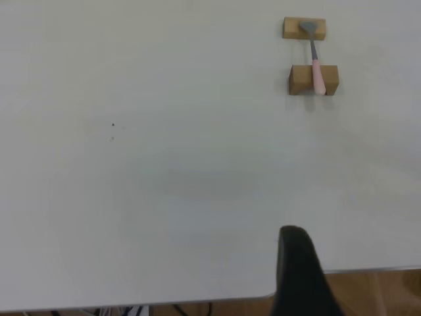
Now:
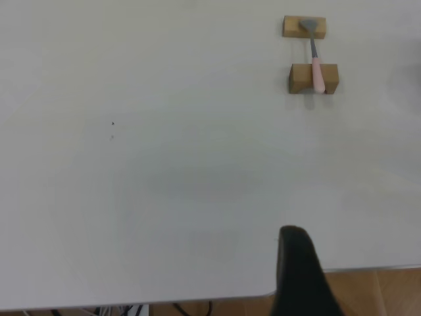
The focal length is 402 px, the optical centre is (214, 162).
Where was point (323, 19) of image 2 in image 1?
[323, 21]
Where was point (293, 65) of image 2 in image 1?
[293, 66]
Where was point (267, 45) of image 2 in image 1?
[267, 46]
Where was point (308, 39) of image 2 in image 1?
[308, 41]
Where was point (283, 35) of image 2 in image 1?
[282, 36]
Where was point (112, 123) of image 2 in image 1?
[112, 124]
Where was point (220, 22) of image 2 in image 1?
[220, 24]
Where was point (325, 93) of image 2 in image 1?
[325, 94]
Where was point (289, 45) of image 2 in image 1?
[289, 46]
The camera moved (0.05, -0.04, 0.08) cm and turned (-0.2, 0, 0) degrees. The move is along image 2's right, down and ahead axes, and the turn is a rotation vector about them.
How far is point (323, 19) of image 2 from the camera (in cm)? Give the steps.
Match in image 1: (323, 21)
Lens distortion: small
Corrected for the turn = (323, 21) rotated by (0.2, 0, 0) degrees = (323, 19)
Shift in x = 323 - 323 = 0 px, too small to triangulate
Estimated depth: about 60.9 cm
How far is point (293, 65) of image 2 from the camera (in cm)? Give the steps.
Match in image 1: (293, 66)
Lens distortion: small
Corrected for the turn = (293, 66) rotated by (0.2, 0, 0) degrees = (293, 65)
Shift in x = 293 - 293 = 0 px, too small to triangulate
Estimated depth: about 54.3 cm
